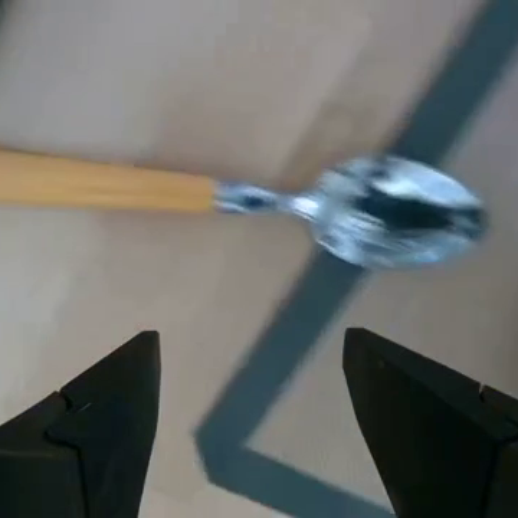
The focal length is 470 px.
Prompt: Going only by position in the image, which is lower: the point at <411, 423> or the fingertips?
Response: the point at <411, 423>

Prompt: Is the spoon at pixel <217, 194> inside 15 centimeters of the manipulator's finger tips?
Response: yes

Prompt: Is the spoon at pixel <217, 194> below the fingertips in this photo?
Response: no

